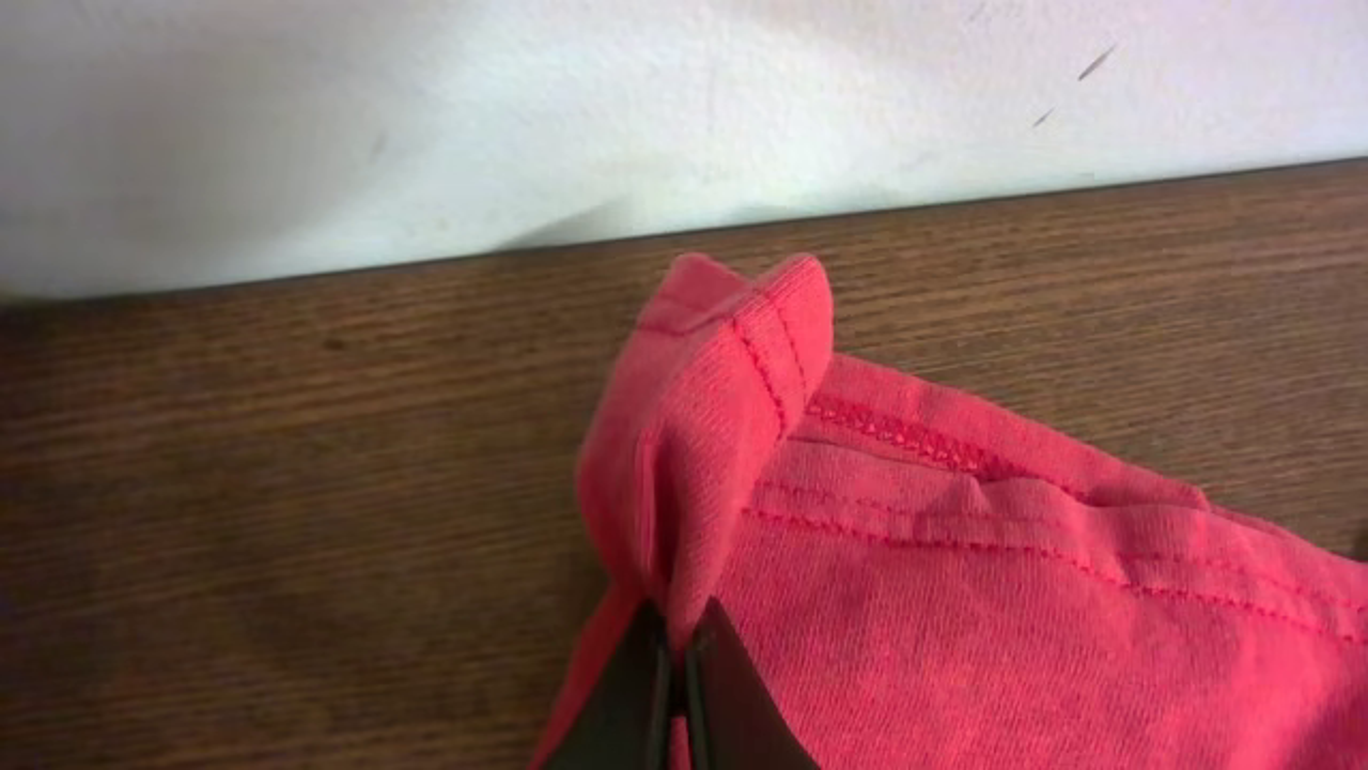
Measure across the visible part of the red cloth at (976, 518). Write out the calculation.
Physical size ≈ 12.3 cm
Endpoints: (581, 503), (1284, 531)
Apparent size = √((1284 − 581)² + (531 − 503)²) = 704 px
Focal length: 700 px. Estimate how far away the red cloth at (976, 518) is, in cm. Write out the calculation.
Distance from the camera = focal length × physical size / apparent size = 700 × 12.3 / 704 = 12.2 cm
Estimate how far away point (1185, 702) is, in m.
0.11
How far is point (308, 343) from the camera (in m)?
0.13
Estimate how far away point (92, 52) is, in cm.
8.6
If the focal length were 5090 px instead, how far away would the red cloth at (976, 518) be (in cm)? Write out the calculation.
Distance from the camera = focal length × physical size / apparent size = 5090 × 12.3 / 704 = 88.9 cm
